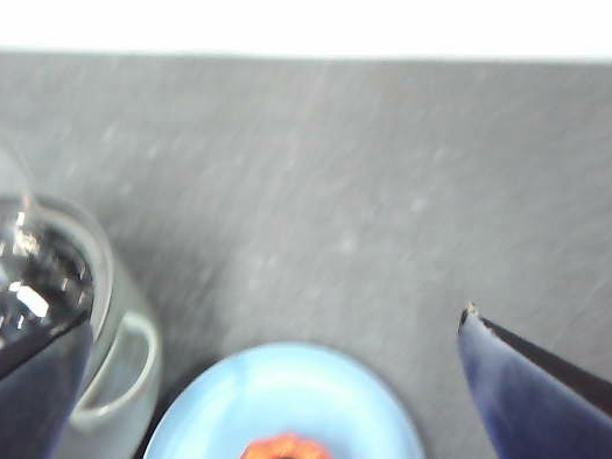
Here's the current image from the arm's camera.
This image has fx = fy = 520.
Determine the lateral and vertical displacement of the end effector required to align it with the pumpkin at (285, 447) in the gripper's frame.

Right by 0.5 cm, down by 18.8 cm

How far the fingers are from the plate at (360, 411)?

29.9 cm

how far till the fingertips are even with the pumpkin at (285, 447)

15.0 cm

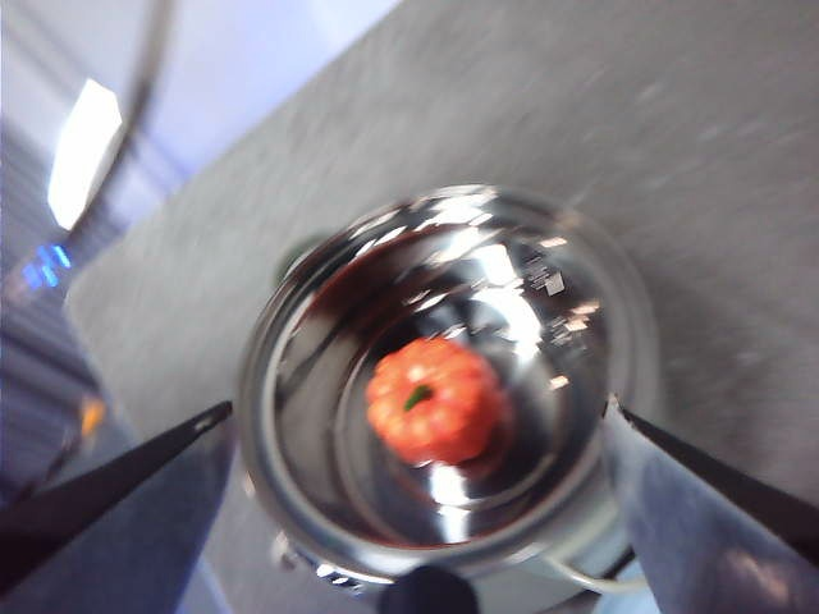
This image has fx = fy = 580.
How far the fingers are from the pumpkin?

20.1 cm

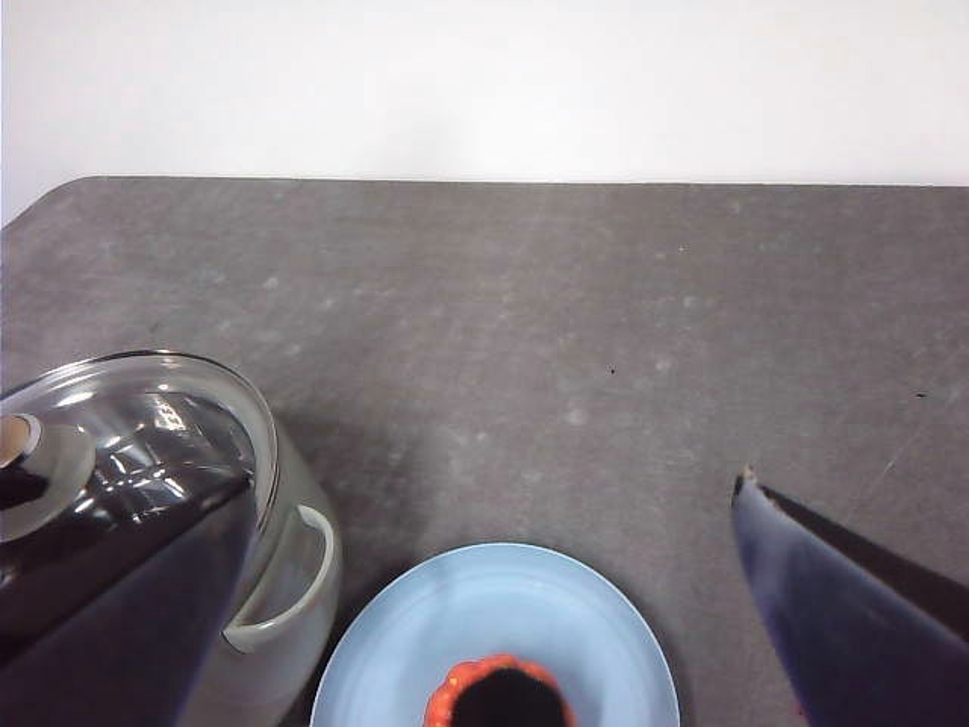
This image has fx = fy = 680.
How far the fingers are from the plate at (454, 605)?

32.6 cm

